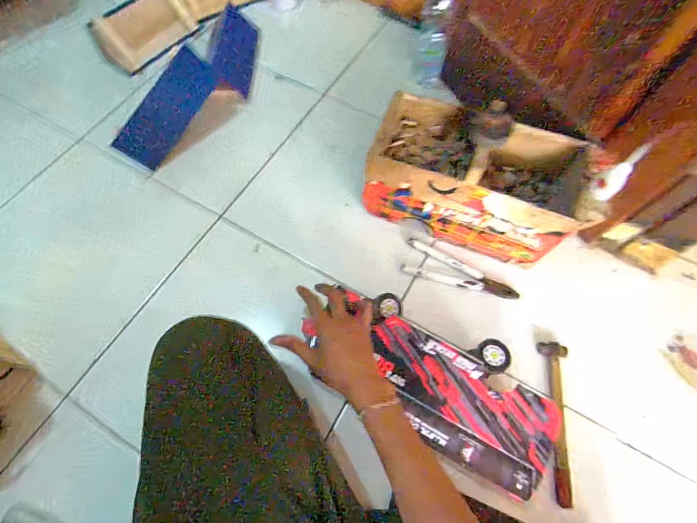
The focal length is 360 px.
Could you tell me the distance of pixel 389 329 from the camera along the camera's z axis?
0.529 metres

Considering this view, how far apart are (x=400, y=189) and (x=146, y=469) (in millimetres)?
526

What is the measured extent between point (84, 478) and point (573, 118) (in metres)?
0.937

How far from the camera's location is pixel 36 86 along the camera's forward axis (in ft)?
2.936

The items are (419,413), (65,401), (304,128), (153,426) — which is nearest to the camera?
(153,426)

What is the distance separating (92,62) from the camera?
3.312ft

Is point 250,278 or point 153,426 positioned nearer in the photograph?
point 153,426

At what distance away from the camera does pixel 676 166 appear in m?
0.533

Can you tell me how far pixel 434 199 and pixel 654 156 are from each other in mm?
323

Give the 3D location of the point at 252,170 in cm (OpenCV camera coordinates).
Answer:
(-21.7, -20.6, 81.3)

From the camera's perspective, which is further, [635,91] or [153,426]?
[635,91]

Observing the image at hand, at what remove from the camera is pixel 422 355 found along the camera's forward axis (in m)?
0.515

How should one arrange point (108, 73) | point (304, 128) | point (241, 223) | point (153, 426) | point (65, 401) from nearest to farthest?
1. point (153, 426)
2. point (65, 401)
3. point (241, 223)
4. point (304, 128)
5. point (108, 73)

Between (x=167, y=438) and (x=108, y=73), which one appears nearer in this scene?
(x=167, y=438)

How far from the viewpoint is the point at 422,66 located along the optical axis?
0.813m

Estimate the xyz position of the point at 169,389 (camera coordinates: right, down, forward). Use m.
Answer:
(-0.217, 0.156, 0.439)

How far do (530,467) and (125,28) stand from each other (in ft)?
3.889

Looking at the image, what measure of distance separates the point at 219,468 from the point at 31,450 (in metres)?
0.338

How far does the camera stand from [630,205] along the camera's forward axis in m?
0.609

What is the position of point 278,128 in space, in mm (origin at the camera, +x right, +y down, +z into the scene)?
(-160, -305, 827)

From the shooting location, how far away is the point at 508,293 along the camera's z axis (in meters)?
0.652

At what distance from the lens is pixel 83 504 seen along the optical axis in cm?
52.1

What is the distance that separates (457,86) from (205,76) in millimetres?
533
